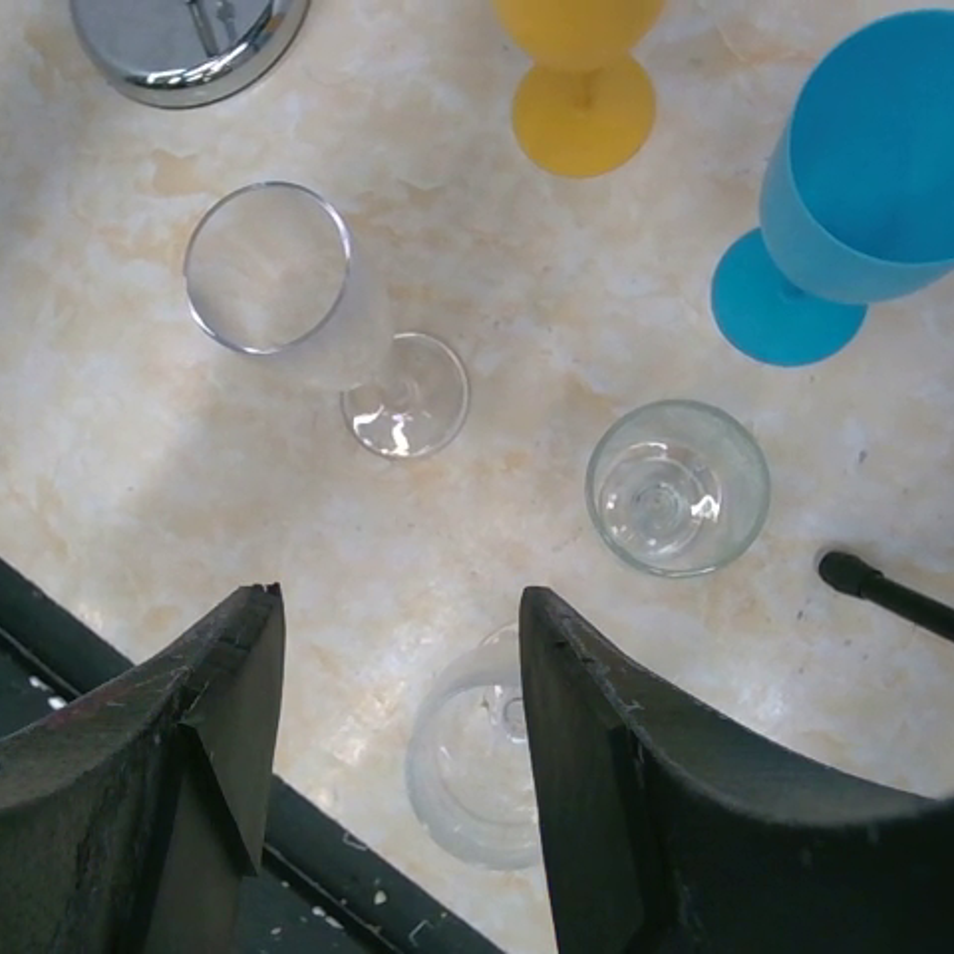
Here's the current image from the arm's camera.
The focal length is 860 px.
1. Camera's-eye view: which sideways move, right or left, would risk hitting the yellow goblet @ (583,108)?
(a) right (b) left
(a) right
2. To bring the blue goblet @ (923,140) and the gripper together by moving only the gripper, which way should it go in the camera view: left or right?
(a) left (b) right
(b) right
3. Suppose a depth sensor read the blue goblet @ (923,140) as exactly as far away as the yellow goblet @ (583,108), and the reading for the yellow goblet @ (583,108) was accurate. Was the reading for the blue goblet @ (923,140) too low or too high?
(a) too high (b) too low
(a) too high
4. Which direction should the blue goblet @ (923,140) be pushed, away from the camera or toward the camera, so it ends up the same distance from the lens as the yellow goblet @ (583,108)?
(a) toward the camera (b) away from the camera
(b) away from the camera
5. Which vertical line of a 3x3 composition grid lies farther from the blue goblet @ (923,140): right or left?
(a) left (b) right
(a) left
